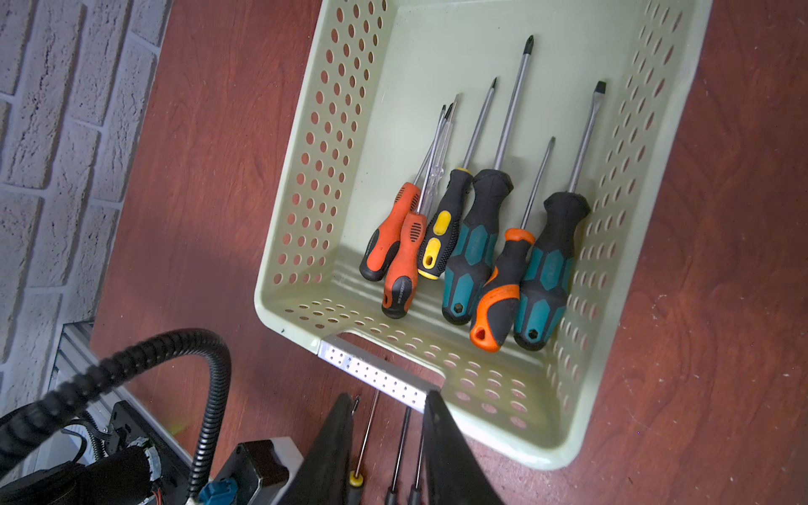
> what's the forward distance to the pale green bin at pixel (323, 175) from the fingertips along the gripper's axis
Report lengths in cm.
About 17.6 cm.
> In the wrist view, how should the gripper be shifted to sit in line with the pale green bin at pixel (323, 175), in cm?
6.1 cm to the left and 3.4 cm up should do it.
